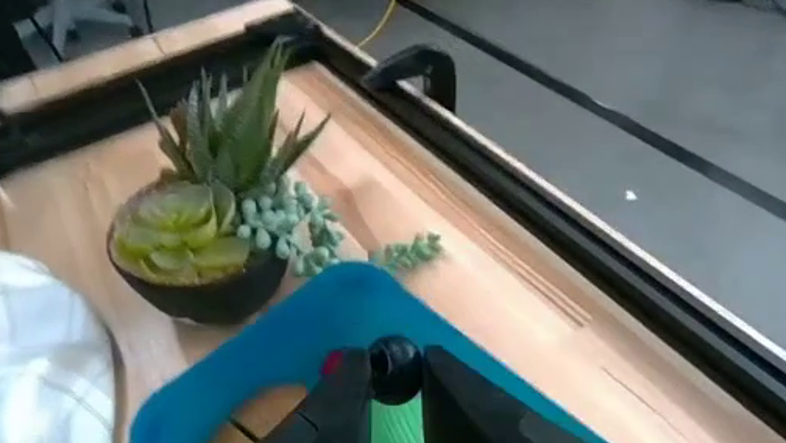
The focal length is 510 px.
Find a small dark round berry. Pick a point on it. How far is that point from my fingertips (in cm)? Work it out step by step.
Where the fingertips would meet: pixel (402, 368), depth ≈ 10.9 cm
Small dark round berry: pixel (392, 362), depth ≈ 10.7 cm
Forward = object depth − fingertip depth = 10.7 − 10.9 = -0.2 cm
Right of the fingertips ≈ -0.2 cm
Down from the fingertips ≈ -0.2 cm
Straight-line distance = √(forward² + right² + down²) = √((-0.2)² + (-0.2)² + (-0.2)²) = 0.3 cm
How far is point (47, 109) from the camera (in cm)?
46.5
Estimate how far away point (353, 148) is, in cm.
40.7
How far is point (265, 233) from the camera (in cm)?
26.3
